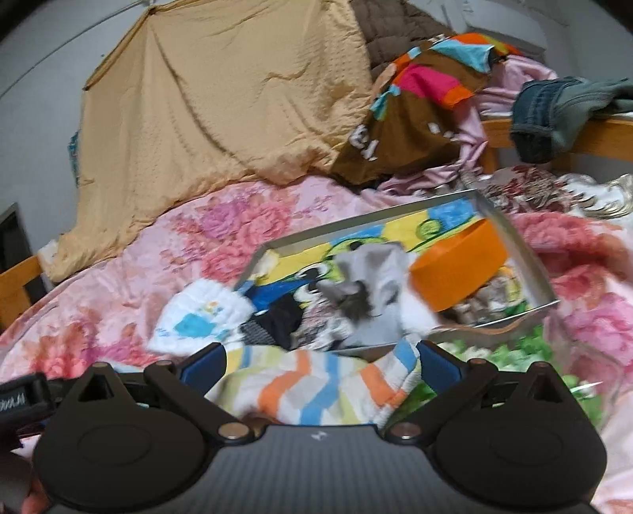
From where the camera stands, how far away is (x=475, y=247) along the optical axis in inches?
8.20

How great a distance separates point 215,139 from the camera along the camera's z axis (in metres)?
0.82

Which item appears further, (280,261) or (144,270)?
(144,270)

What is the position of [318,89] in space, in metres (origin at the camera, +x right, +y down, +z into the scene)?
(-0.006, -0.586, 0.796)

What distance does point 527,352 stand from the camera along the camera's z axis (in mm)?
147

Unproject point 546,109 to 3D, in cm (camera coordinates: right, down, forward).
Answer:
(31.6, -23.2, 26.8)

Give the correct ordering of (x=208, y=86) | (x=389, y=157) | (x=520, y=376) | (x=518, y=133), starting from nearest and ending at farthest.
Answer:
(x=520, y=376) < (x=518, y=133) < (x=389, y=157) < (x=208, y=86)

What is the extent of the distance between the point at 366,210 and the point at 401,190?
0.09 meters

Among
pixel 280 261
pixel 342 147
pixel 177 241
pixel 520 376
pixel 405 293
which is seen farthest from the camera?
pixel 342 147

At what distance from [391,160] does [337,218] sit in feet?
0.54

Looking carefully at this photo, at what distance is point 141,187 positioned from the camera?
2.496 ft

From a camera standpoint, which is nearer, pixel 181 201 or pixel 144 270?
pixel 144 270

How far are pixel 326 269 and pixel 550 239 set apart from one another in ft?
0.95

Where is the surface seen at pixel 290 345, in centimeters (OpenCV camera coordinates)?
(-2.5, 6.0, 24.4)

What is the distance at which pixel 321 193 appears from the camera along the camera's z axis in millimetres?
686

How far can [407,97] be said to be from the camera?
50.8 cm

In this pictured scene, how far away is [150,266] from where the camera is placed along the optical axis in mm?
592

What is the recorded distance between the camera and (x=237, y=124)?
846mm

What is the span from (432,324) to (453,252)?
0.191 ft

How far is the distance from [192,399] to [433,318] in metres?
0.19

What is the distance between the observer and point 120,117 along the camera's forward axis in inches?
33.87

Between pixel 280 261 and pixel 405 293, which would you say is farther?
pixel 280 261

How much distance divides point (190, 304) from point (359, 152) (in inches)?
21.18
